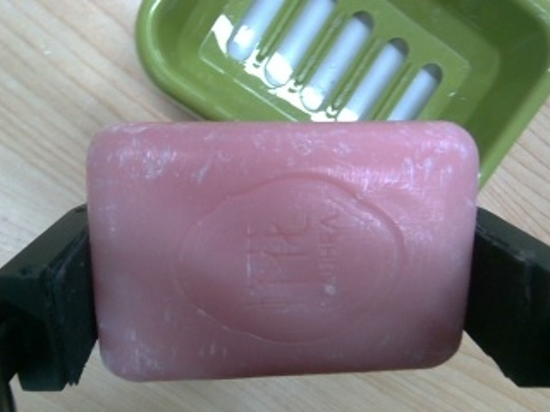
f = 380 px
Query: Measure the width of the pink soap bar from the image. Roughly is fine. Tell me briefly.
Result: Close to 47 mm.
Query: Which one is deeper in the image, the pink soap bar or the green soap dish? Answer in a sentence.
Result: The green soap dish is further.
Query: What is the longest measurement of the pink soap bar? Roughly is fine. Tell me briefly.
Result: 71 mm.
